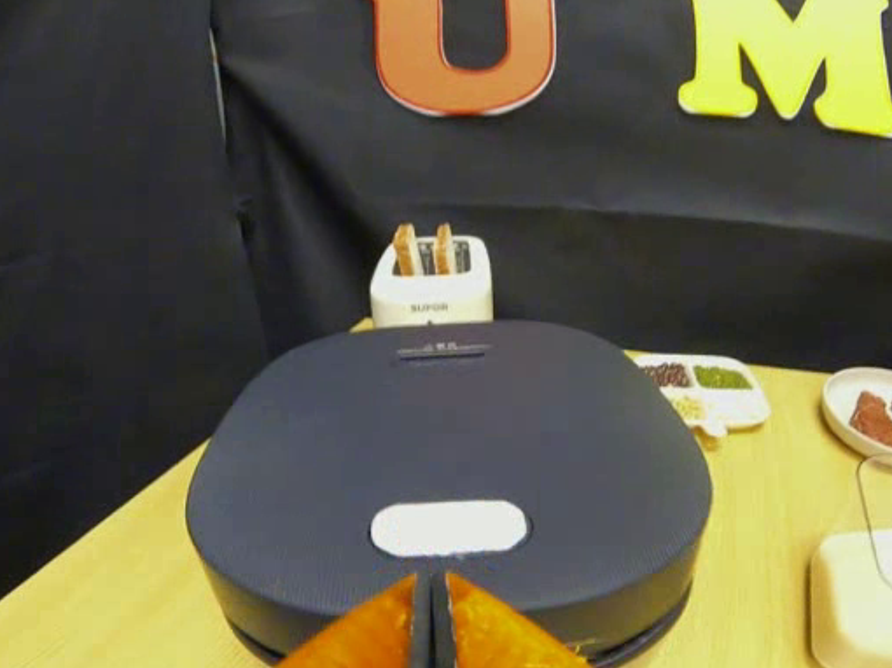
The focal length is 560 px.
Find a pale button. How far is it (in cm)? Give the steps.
Location: (446, 528)
Opposite edges: (369, 533), (527, 526)
Size in the image = sqrt((527 - 369)^2 + (533 - 526)^2) = 158 px
Real size: about 5.2 cm
Distance = focal length * real size / size in the image = 560 * 5.2 / 158 = 18.4 cm
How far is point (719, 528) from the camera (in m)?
0.38
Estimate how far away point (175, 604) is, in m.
0.33
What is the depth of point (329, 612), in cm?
14.2
